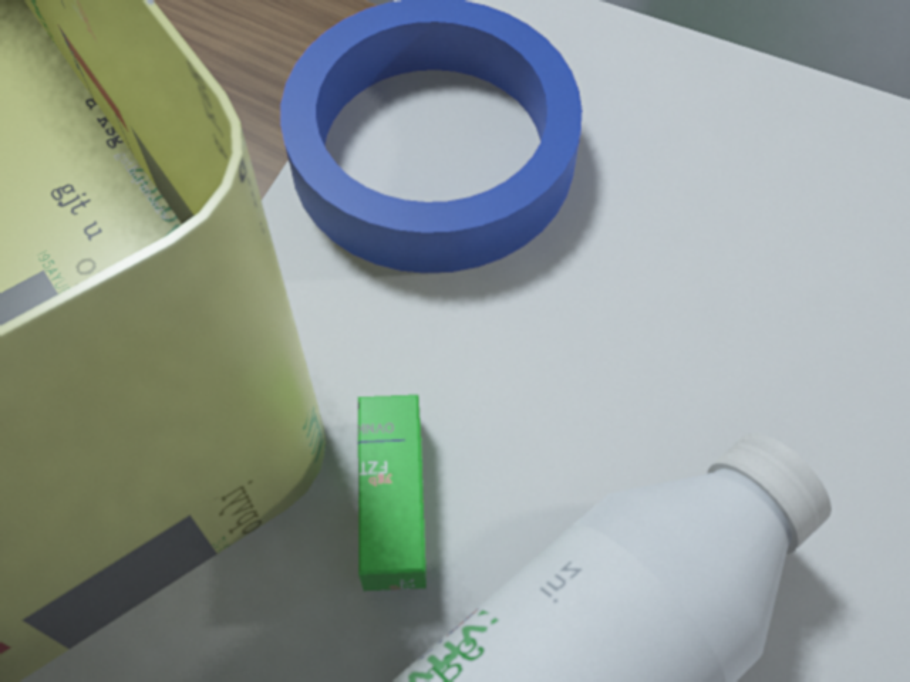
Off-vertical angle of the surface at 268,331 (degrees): 0°
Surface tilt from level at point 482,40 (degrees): 90°
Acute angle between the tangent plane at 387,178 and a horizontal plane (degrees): 0°
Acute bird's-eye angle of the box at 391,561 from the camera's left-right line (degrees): 87°
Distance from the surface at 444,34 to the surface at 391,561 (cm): 18.8 cm
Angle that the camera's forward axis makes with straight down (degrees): 28°
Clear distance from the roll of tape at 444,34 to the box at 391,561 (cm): 5.2 cm
